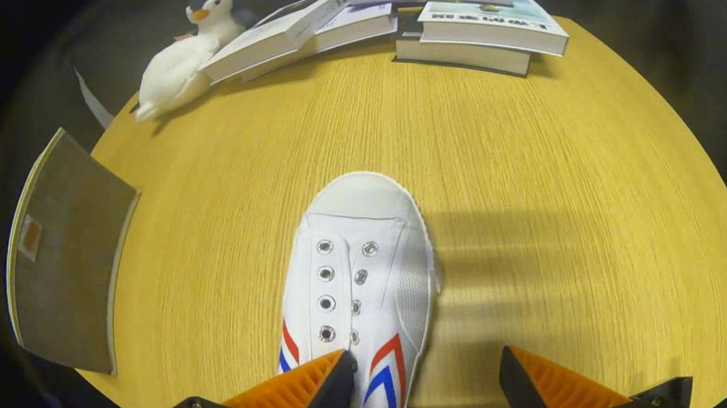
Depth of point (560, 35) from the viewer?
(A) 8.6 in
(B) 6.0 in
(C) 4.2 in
(A) 8.6 in

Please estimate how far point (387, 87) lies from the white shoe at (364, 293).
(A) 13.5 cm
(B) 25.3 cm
(B) 25.3 cm

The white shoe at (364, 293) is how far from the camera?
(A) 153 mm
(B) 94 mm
(A) 153 mm

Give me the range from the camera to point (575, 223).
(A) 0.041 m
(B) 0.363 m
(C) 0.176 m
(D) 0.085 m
(C) 0.176 m

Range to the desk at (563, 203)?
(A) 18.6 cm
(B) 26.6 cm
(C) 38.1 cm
(A) 18.6 cm

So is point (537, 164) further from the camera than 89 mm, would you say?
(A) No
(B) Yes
(B) Yes

